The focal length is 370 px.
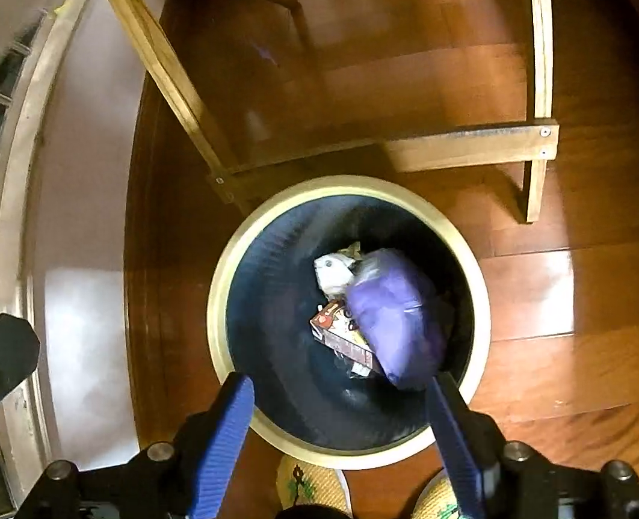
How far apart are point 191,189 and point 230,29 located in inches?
15.82

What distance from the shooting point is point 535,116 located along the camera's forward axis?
32.8cm

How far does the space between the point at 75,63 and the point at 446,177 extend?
0.66 meters

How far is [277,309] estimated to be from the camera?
420 mm

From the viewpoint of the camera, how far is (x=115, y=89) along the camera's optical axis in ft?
1.94

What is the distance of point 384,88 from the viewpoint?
57.8 centimetres

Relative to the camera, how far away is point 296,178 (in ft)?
1.39

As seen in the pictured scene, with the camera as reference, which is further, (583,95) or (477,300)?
(583,95)

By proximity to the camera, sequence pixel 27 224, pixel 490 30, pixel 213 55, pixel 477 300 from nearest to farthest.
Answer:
1. pixel 477 300
2. pixel 27 224
3. pixel 490 30
4. pixel 213 55

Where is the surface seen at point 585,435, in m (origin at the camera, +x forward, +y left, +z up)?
(0.394, -0.388, -0.254)

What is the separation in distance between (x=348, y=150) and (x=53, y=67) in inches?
20.59

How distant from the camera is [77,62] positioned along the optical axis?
490mm

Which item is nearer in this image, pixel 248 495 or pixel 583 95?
pixel 583 95

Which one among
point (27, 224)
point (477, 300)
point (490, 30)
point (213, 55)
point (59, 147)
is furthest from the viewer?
point (213, 55)

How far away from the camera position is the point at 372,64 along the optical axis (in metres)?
0.59

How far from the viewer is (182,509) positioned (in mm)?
61

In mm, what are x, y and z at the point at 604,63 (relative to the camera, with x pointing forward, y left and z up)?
(433, -483, 352)

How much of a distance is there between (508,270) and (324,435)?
334mm

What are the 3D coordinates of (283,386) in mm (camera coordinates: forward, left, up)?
(377, 39, -134)

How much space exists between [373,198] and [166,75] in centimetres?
26.2

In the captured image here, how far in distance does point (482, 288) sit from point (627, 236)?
0.36 meters

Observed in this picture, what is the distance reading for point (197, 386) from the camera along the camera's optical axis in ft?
2.04

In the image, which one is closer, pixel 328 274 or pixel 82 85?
pixel 328 274
